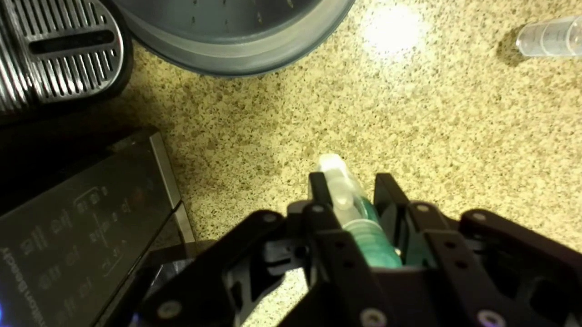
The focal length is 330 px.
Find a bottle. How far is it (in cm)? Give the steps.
Position in the image: (548, 37)
Edge pixels: (548, 20), (548, 56)
Apparent span = 56 − 20 = 36 px
Physical span ≈ 3.2 cm
Depth = focal length × physical span / apparent span = 330 × 3.2 / 36 = 29.3 cm
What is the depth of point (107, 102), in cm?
32.9
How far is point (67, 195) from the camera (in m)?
0.171
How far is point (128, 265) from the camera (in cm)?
21.7
